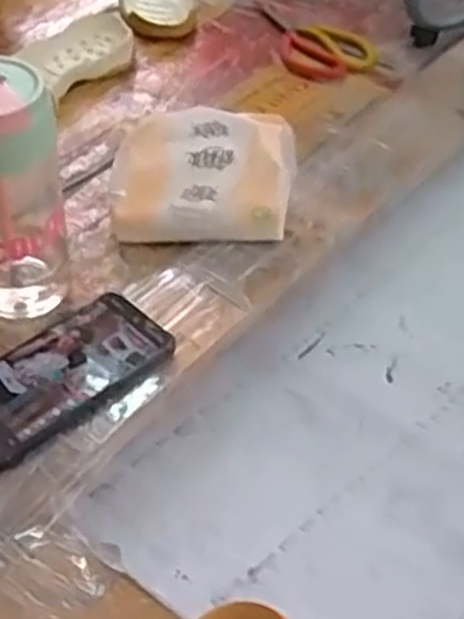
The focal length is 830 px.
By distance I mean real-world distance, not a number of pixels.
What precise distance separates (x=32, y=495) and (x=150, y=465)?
0.107 metres

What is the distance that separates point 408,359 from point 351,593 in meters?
0.228

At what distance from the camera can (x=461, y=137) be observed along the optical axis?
2.898 ft

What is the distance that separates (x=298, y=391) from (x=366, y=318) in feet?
0.347

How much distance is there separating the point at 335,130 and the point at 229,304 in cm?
27.8

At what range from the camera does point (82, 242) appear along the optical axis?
28.61 inches

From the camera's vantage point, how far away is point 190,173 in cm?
69.9

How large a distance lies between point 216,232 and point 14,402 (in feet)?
0.745

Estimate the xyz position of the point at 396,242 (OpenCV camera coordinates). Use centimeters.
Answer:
(15.4, -6.2, 80.2)

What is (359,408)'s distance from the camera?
2.195 ft

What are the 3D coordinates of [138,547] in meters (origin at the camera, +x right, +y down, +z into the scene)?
(-0.064, 0.165, 0.562)

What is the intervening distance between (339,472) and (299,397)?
0.079m

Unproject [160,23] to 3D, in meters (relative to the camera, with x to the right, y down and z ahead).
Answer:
(-0.084, -0.329, 0.996)

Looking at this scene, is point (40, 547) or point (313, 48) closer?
point (40, 547)

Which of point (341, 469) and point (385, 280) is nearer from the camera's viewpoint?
point (341, 469)

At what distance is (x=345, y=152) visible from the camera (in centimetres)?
81.5

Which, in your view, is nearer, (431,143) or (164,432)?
(164,432)

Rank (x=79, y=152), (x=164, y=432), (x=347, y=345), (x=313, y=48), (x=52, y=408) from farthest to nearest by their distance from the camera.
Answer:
1. (x=313, y=48)
2. (x=79, y=152)
3. (x=347, y=345)
4. (x=164, y=432)
5. (x=52, y=408)

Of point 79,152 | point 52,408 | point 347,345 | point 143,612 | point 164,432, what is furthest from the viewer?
point 79,152

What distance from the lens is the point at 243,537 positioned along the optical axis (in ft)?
1.884

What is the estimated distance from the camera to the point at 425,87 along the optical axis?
92.0cm

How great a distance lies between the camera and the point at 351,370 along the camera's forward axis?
700mm

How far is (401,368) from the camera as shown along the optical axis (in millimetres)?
703
